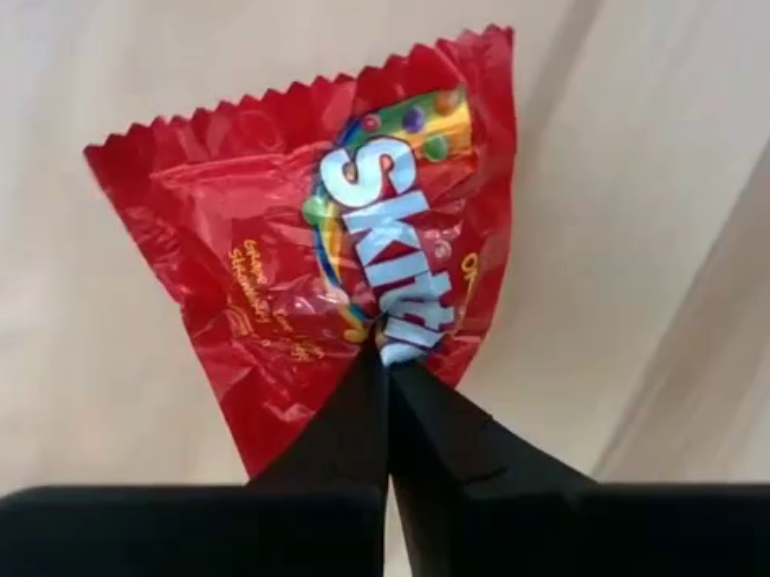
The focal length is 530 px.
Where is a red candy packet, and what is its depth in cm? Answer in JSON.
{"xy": [312, 201], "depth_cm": 10.1}
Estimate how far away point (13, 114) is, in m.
0.134
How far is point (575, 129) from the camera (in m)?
0.113
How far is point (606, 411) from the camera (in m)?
0.125
